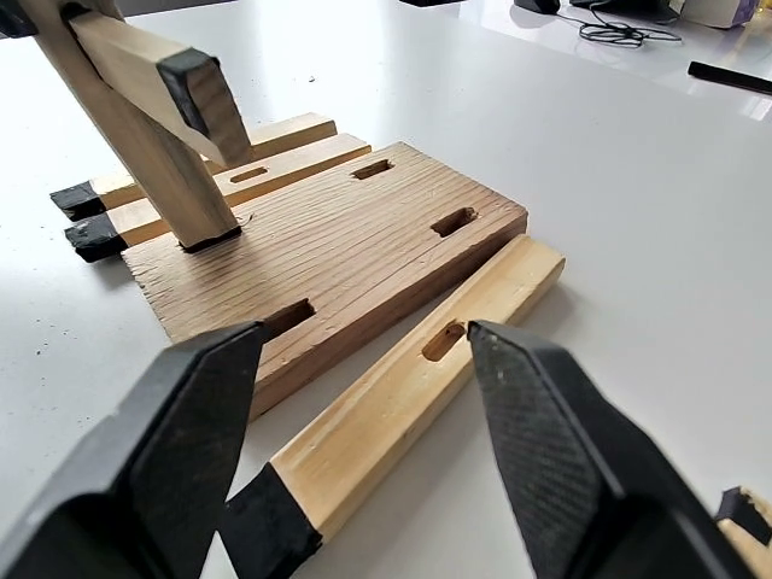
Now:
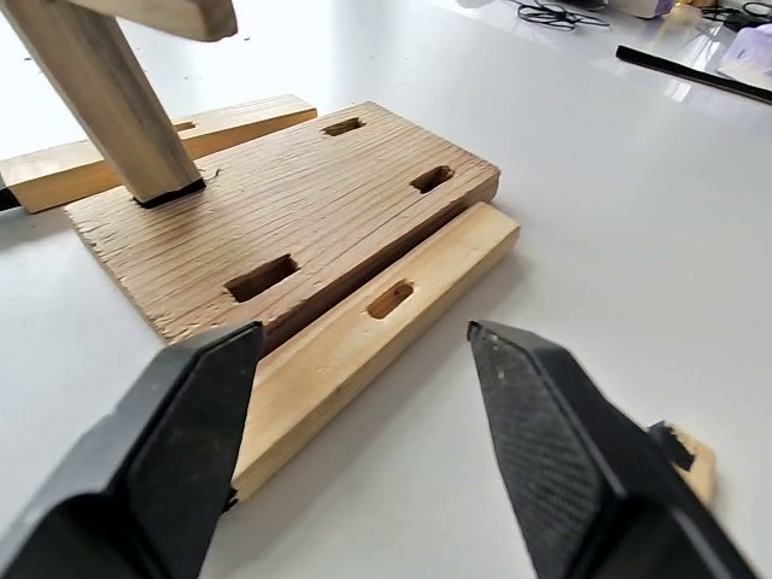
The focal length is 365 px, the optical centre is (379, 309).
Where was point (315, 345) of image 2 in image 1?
[379, 390]
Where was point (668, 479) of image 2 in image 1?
on the gripper
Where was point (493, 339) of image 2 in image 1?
on the gripper
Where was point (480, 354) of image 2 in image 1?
on the gripper
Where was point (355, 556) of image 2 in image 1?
out of view
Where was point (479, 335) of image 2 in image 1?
on the gripper
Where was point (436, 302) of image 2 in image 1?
hidden
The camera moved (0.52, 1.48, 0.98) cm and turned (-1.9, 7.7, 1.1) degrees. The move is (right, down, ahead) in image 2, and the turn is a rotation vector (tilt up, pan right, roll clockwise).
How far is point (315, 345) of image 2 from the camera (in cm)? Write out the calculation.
Match in image 1: (379, 390)
Lens distortion: small
Corrected for the turn = (379, 390) rotated by (1.9, -7.7, -1.1) degrees = (331, 378)
Disparity in y = 378 - 345 = 33 px
Pixels from centre = 378 - 309 = 69 px
Depth = (focal length * move down - pixels from centre * move ahead) / disparity = (365 * 1.48 - 69 * 0.98) / 33 = (540.2 - 67.62) / 33 = 472.58 / 33 = 14.3 cm
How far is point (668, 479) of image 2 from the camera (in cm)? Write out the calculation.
Match in image 1: it moves with the camera, so can't triangulate
Estimated depth ≈ 5.1 cm
